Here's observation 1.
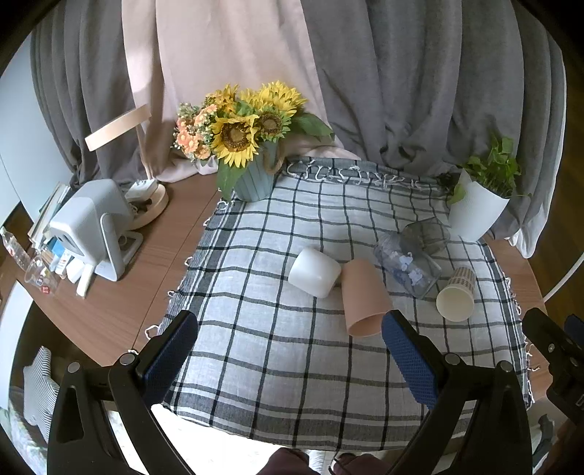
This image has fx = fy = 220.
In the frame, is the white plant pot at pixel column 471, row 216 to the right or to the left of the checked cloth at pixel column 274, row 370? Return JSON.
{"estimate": "right"}

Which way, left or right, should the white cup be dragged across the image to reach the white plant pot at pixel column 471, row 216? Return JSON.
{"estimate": "right"}

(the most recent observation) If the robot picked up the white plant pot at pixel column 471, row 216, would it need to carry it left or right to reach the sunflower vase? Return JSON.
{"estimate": "left"}

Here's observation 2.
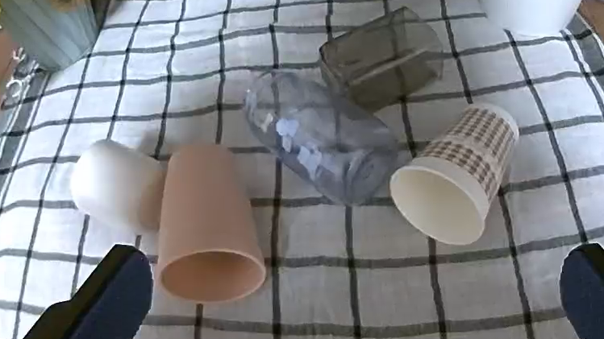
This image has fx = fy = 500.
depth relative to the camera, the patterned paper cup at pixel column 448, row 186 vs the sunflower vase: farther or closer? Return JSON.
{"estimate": "closer"}

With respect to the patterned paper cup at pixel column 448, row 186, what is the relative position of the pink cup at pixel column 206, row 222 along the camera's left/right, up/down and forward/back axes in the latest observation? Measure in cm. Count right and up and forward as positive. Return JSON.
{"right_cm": -15.5, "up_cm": -2.4, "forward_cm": -0.5}

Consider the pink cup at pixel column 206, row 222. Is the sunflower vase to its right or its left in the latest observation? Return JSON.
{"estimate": "left"}

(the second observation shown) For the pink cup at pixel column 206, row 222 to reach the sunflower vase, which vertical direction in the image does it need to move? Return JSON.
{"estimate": "up"}

